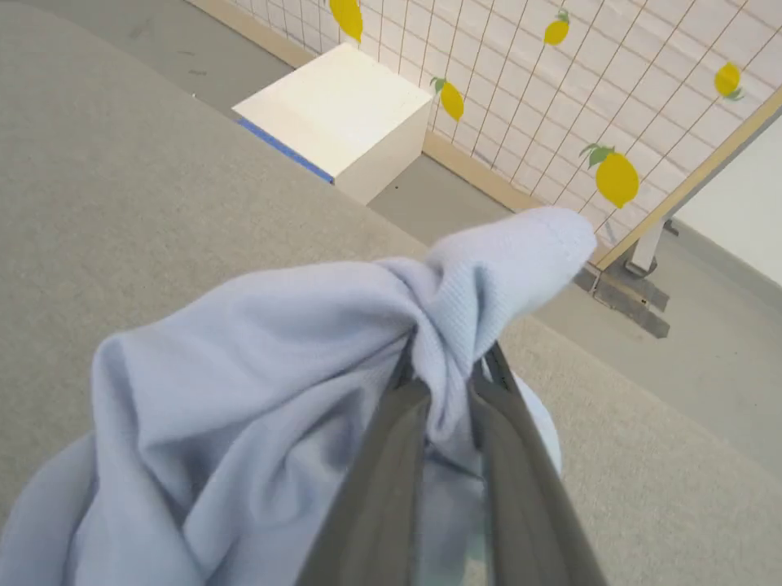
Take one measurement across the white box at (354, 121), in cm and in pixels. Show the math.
Real span ~ 27.9 cm
Endpoints: (286, 76), (412, 160)
Span in pixels = sqrt((412 - 286)**2 + (160 - 76)**2) = 151 px
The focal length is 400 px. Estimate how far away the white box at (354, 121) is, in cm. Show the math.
Distance = focal length * real span / span in pixels = 400 * 27.9 / 151 = 73.9 cm
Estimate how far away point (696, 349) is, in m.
0.812
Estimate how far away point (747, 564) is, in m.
0.286
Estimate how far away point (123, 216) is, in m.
0.292
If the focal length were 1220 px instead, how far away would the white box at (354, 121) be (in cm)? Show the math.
Distance = focal length * real span / span in pixels = 1220 * 27.9 / 151 = 225.4 cm
